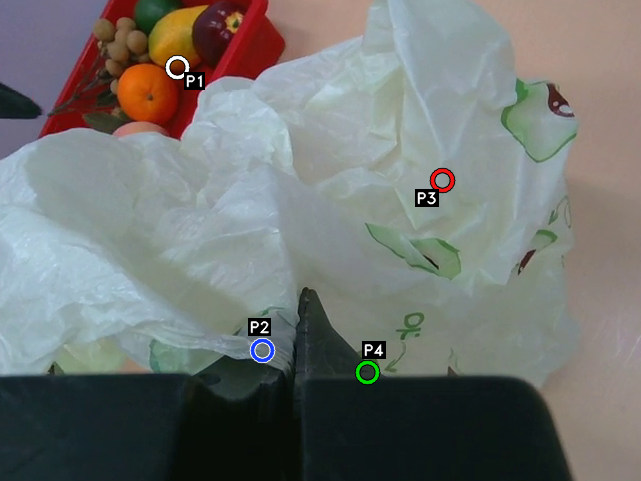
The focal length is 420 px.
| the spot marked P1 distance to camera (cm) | 55.1 |
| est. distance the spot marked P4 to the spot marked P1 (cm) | 57.0 |
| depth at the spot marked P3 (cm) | 18.3 |
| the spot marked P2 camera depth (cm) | 9.2 |
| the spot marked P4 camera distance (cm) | 8.1 |
